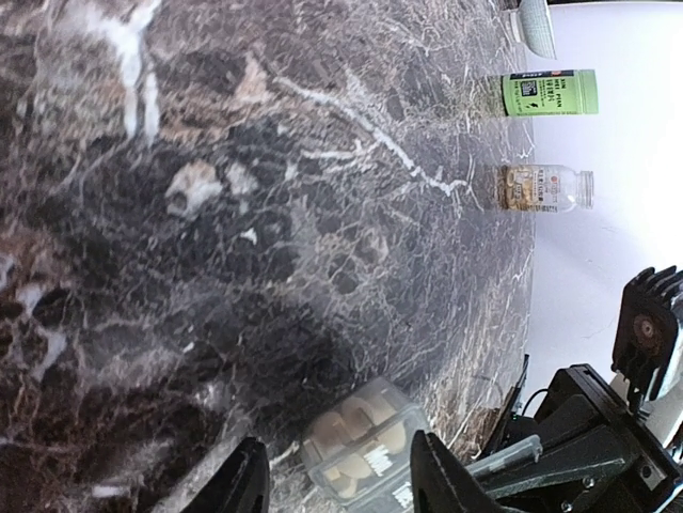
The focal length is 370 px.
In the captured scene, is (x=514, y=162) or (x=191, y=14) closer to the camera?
(x=191, y=14)

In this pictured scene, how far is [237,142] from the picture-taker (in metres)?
0.096

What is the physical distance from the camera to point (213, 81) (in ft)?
0.285

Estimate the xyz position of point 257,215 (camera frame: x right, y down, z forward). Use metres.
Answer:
(-0.022, -0.012, 0.104)

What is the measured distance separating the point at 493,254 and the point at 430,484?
11.21 inches

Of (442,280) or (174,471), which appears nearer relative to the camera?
(174,471)

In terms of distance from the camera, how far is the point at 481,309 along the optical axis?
12.01 inches

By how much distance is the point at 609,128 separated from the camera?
502 millimetres

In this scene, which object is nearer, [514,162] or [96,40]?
[96,40]

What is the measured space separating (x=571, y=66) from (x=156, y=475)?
2.578ft

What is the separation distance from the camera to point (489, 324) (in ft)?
1.095

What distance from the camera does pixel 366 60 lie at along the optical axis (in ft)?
0.461

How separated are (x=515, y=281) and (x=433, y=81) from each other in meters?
0.326

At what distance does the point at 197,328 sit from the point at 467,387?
27.8cm

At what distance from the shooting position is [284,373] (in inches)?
4.62

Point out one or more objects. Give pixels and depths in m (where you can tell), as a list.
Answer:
- green bottle (550,93): 0.309 m
- small clear jar (539,189)

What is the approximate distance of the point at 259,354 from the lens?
0.354 feet

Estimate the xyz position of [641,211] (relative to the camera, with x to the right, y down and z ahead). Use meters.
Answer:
(0.553, -0.084, 0.488)
